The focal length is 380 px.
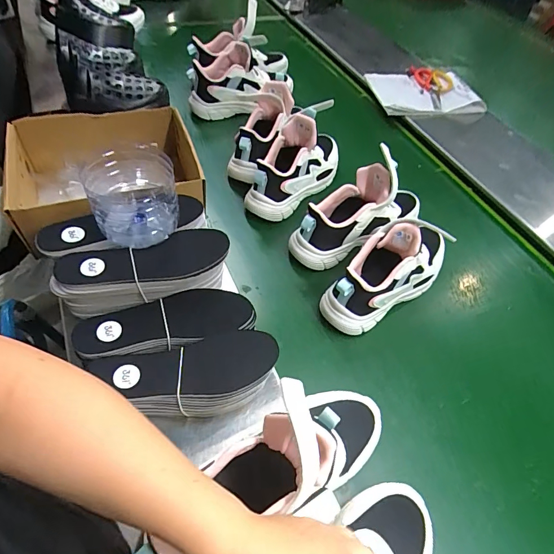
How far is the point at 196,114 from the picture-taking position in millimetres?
884

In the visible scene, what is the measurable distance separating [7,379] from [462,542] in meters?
0.484

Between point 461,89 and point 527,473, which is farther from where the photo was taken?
point 461,89

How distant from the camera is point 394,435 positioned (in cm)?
48.9

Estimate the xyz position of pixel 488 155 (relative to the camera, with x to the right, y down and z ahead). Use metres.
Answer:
(0.477, -0.274, 0.860)

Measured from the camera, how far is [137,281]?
1.525ft

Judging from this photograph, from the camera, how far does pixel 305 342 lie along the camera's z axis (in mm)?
564

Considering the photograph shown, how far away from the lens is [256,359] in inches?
17.54

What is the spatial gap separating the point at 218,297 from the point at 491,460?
0.403 m

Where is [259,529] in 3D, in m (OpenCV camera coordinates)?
(-0.011, 0.166, 0.250)

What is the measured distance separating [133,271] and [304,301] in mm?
259

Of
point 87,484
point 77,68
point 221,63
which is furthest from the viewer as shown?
point 221,63

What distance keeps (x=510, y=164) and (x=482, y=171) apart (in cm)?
6.6

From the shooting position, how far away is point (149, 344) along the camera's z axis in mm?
457

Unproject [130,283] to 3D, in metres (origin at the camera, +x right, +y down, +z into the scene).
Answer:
(-0.178, 0.008, 0.465)

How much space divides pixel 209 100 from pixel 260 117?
0.606 ft

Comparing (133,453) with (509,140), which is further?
(509,140)

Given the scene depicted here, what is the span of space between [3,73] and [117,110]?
0.643 m

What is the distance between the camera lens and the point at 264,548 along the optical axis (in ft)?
0.787

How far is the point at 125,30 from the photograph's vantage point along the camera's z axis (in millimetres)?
770

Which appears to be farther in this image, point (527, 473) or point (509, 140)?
point (509, 140)

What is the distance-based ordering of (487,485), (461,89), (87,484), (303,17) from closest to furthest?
(87,484)
(487,485)
(461,89)
(303,17)

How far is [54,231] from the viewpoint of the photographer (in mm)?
495
